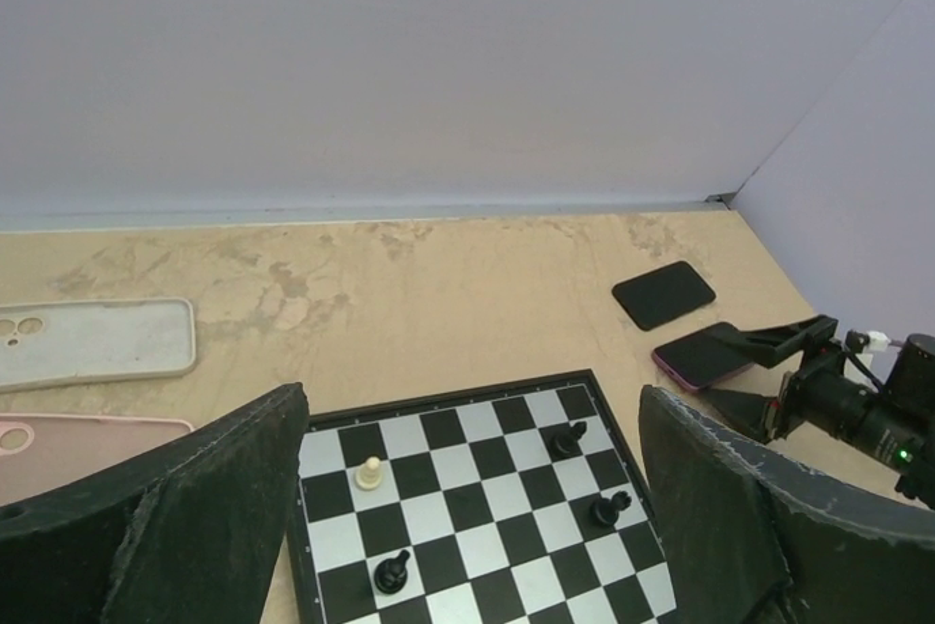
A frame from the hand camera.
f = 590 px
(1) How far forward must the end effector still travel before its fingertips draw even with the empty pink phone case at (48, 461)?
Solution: About 4.4 inches.
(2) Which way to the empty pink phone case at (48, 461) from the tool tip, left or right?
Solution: Left, that's it.
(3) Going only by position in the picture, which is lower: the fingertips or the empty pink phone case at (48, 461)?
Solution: In the picture, the empty pink phone case at (48, 461) appears lower than the fingertips.
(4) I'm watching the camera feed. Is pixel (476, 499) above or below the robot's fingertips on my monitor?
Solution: Pixel (476, 499) appears below the robot's fingertips in the shot.
